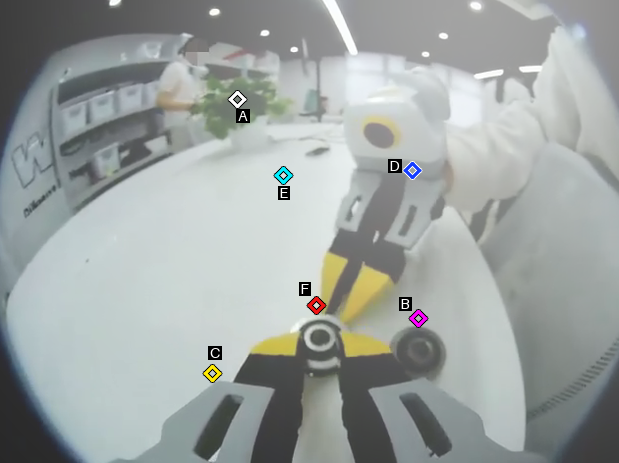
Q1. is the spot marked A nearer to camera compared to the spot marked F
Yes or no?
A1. No.

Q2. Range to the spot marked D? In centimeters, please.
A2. About 14.3 cm.

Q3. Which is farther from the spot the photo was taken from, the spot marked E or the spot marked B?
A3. The spot marked E.

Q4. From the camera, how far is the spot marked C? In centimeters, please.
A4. About 11.1 cm.

